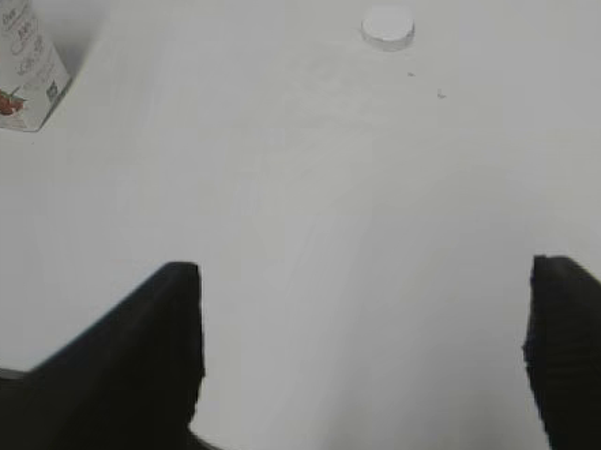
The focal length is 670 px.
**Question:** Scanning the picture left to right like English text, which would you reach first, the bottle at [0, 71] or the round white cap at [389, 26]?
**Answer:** The bottle.

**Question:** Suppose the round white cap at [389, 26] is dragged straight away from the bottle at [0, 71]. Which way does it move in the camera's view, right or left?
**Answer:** Right.

